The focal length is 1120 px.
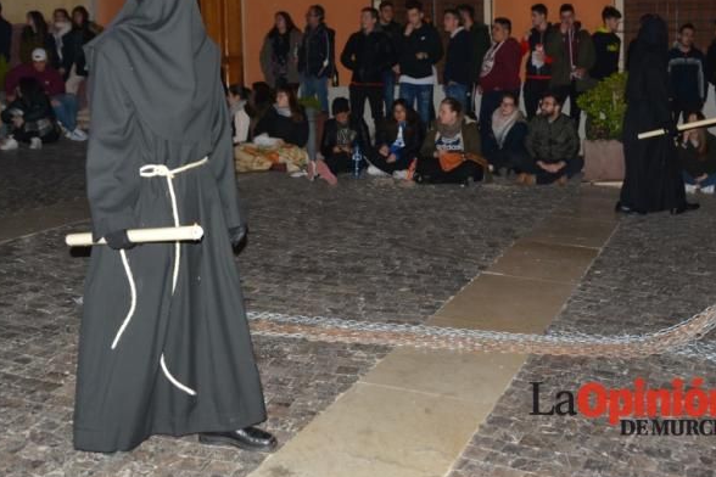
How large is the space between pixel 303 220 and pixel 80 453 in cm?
542

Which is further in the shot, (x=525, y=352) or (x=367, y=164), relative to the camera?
(x=367, y=164)

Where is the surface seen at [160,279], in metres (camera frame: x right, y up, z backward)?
(-0.78, -0.16, -4.43)

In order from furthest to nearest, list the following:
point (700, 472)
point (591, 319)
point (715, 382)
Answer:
point (591, 319) > point (715, 382) > point (700, 472)

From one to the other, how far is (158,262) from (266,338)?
1938 mm

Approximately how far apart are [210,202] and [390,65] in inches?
391

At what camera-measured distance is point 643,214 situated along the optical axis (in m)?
10.3

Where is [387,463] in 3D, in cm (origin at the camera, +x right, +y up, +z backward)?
(12, -91, -457)

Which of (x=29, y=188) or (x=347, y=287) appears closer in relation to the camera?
(x=347, y=287)

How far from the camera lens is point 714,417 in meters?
5.00

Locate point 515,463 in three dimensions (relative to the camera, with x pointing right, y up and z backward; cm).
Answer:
(64, -91, -454)

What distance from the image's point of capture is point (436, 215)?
10.2 meters

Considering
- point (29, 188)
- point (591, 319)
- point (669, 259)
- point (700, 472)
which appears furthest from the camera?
point (29, 188)

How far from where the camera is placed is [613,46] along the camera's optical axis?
44.6ft

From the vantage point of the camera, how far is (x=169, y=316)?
4508 millimetres

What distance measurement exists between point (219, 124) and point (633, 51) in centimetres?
667

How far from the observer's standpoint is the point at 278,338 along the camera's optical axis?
628 centimetres

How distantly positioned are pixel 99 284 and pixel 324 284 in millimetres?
3254

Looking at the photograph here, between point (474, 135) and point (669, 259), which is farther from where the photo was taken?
point (474, 135)

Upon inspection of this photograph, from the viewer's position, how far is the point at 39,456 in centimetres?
467

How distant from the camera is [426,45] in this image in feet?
46.1

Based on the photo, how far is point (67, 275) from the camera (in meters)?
7.84

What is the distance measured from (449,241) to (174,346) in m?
4.68
